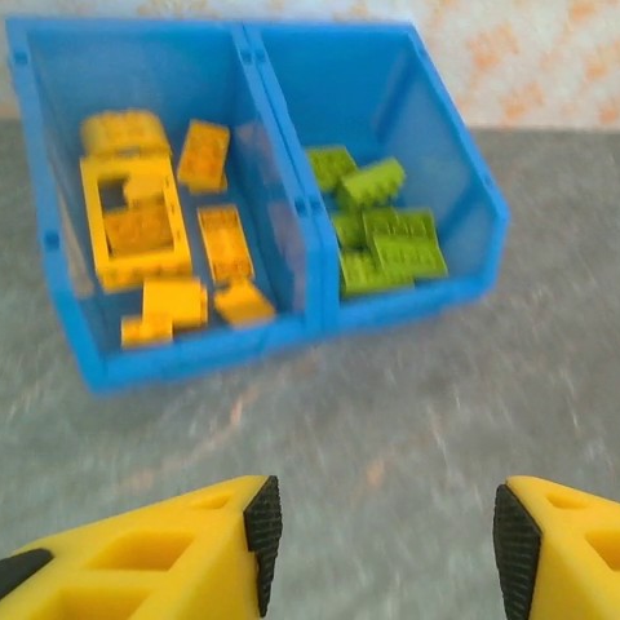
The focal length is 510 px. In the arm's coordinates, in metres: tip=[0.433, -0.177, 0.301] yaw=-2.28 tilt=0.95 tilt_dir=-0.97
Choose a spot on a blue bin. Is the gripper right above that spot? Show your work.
Blue bin: at (194, 359)
Going straight down, the gripper lands at: (245, 543)
Offset right in the picture ≈ -0.049 m
Offset up in the picture ≈ 0.106 m
Picture right, in the arm's axes = (cos(yaw), sin(yaw)) = (cos(-2.28), sin(-2.28)) = (-0.651, -0.759)
Picture up, in the arm's axes = (-sin(yaw), cos(yaw)) = (0.759, -0.651)
Move = offset right × picture right + offset up × picture up = -0.049 × (-0.651, -0.759) + 0.106 × (0.759, -0.651) = (0.112, -0.032) m
Goal = tip + move = (0.433, -0.177) + (0.112, -0.032) = (0.545, -0.209) m
Distance to move = √(0.112² + (-0.032)²) = 0.116 m
Lined up (within 0.02 m)? 0.116 ≥ 0.02, so no
